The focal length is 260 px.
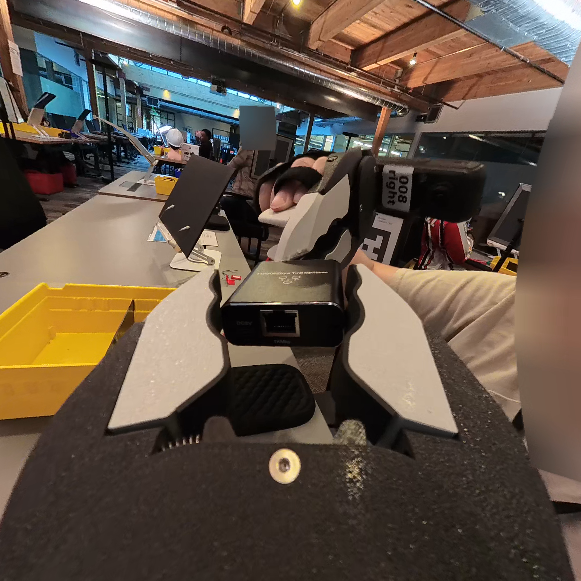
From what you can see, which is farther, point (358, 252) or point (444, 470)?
point (358, 252)

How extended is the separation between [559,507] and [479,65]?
6.104 meters

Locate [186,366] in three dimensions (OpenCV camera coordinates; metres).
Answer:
(-0.029, 0.021, 0.073)

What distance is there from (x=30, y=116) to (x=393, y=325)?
5009 millimetres

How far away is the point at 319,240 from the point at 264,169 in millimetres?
1812

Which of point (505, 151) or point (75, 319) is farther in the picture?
point (505, 151)

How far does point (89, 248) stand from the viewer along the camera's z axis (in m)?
0.894

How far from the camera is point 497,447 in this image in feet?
0.189

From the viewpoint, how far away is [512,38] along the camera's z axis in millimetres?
2740

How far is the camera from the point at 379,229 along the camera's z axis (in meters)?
0.774

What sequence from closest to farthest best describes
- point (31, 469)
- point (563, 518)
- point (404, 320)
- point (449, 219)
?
point (31, 469), point (404, 320), point (449, 219), point (563, 518)

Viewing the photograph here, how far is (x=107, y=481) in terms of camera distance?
0.051m

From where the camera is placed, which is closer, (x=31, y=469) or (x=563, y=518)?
(x=31, y=469)

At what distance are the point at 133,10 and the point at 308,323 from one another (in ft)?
20.354

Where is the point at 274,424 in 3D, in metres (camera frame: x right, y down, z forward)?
(-0.025, 0.207, 0.405)

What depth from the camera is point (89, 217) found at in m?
1.182

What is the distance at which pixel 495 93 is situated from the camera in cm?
443.1

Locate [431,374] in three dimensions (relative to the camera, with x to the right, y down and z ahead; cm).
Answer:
(3.9, 2.3, 7.3)

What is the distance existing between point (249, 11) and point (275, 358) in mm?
5477

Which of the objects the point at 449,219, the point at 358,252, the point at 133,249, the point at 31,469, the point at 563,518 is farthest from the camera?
the point at 133,249

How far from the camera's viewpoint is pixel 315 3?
3.847 meters

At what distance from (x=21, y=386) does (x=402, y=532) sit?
45.0 centimetres

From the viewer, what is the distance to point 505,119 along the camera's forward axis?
4.413 metres
